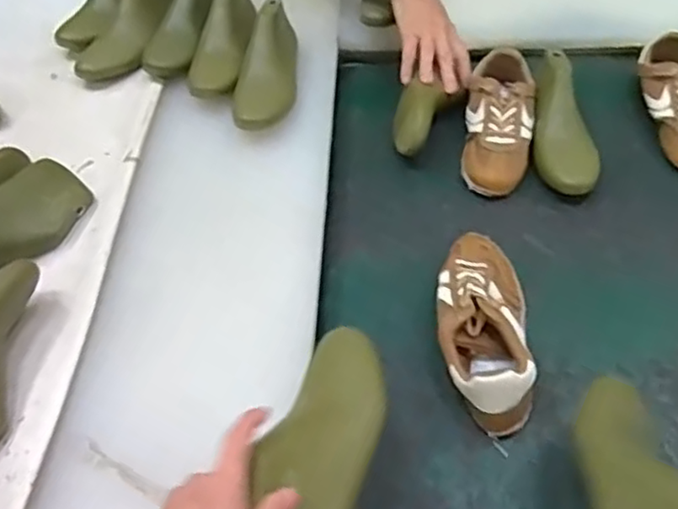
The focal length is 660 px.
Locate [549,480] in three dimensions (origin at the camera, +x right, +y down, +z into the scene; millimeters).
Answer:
(192, 207, 609)

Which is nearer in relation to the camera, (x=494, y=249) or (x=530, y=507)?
(x=530, y=507)

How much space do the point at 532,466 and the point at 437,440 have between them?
0.293 ft

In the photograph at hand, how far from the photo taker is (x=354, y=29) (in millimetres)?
1021

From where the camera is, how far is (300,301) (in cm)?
72.1

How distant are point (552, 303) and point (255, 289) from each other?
325mm

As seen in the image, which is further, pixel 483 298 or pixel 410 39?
pixel 410 39

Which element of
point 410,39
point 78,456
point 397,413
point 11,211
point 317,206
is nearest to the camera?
point 78,456

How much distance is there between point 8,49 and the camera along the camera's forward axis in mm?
1168

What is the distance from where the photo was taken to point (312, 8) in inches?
42.05

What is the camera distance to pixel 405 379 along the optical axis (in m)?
0.667

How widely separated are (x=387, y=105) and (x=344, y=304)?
36.6 centimetres

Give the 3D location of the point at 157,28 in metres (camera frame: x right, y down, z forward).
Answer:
(-0.274, -0.340, 0.990)

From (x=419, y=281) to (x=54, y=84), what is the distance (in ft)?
1.998

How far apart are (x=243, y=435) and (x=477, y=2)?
0.852 m

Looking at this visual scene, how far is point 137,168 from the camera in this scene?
82.1cm

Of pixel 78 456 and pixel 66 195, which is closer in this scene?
pixel 78 456

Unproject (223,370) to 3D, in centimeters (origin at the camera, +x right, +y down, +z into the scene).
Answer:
(-11.5, 11.5, 65.6)

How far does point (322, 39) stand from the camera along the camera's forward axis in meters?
1.007

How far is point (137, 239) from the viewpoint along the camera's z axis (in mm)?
748

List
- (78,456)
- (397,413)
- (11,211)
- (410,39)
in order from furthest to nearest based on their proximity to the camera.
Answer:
(410,39), (11,211), (397,413), (78,456)

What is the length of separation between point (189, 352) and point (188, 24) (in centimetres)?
53.7

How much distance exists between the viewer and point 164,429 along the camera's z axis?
2.008ft
